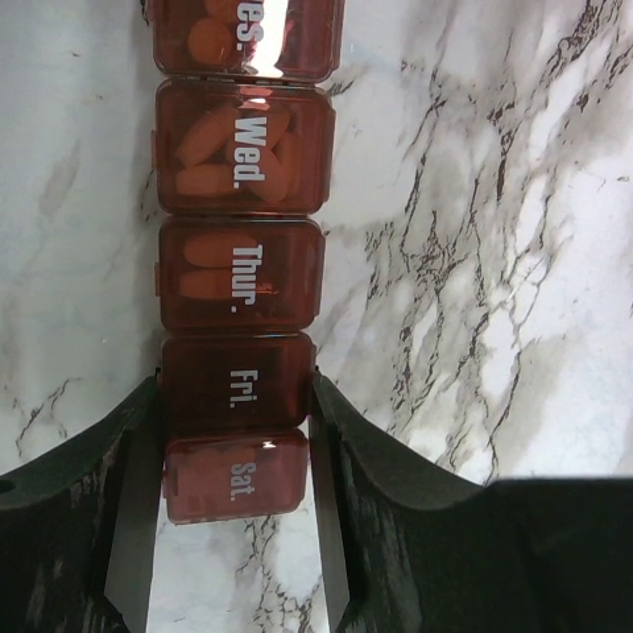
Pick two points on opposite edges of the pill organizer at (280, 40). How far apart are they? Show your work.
Real size ≈ 3.9 cm
Edges: (153, 41), (339, 41)
Apparent size = 339 - 153 = 186 px
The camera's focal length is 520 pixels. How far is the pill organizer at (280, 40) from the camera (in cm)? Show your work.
Distance = focal length * real size / apparent size = 520 * 3.9 / 186 = 10.9 cm
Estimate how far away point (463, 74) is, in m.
0.142
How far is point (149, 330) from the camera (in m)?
0.148
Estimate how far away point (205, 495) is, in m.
0.138
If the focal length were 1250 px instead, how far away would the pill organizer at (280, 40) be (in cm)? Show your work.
Distance = focal length * real size / apparent size = 1250 * 3.9 / 186 = 26.2 cm
